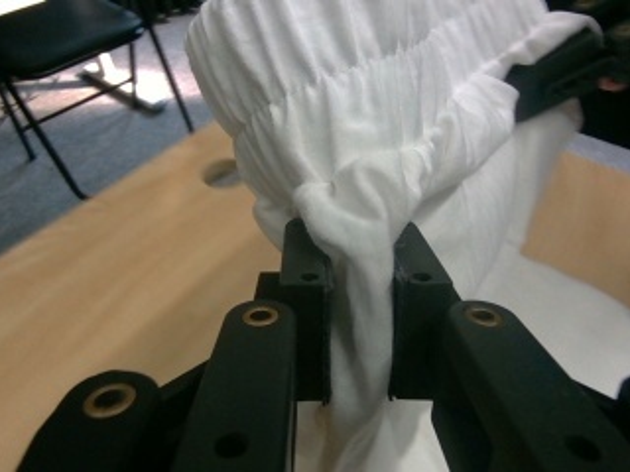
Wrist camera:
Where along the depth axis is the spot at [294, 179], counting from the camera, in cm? 9.8 cm
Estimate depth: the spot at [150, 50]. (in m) 1.938 m
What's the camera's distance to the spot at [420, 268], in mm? 84 mm
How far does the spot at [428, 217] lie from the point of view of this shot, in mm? 124 mm
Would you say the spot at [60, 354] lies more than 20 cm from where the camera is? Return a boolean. true
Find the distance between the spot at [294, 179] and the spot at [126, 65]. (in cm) 202.0 cm
